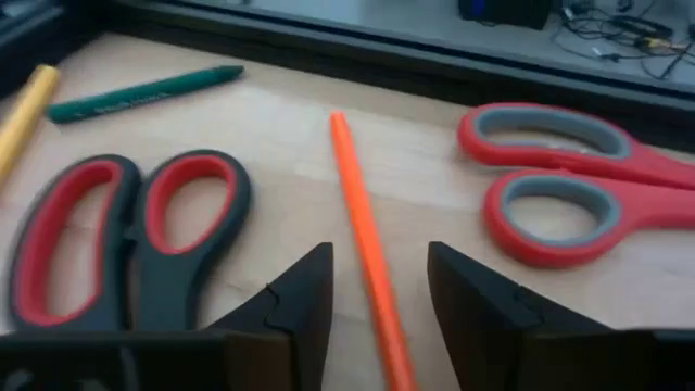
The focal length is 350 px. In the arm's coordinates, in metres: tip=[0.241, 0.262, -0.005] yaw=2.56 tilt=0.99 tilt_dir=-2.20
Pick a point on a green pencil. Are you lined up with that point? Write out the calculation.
Green pencil: pixel (104, 103)
Spot straight below the gripper: (380, 268)
Error right in the picture ≈ -0.122 m
Error up in the picture ≈ 0.079 m
Picture right, in the arm's axes = (cos(yaw), sin(yaw)) = (cos(2.56), sin(2.56)) = (-0.836, 0.549)
Picture up, in the arm's axes = (-sin(yaw), cos(yaw)) = (-0.549, -0.836)
Move = error right × picture right + error up × picture up = -0.122 × (-0.836, 0.549) + 0.079 × (-0.549, -0.836) = (0.059, -0.133) m
Target = tip + move = (0.241, 0.262) + (0.059, -0.133) = (0.300, 0.129) m
Distance to move = √(0.059² + (-0.133)²) = 0.145 m
Lined up (within 0.02 m)? 0.145 ≥ 0.02, so no
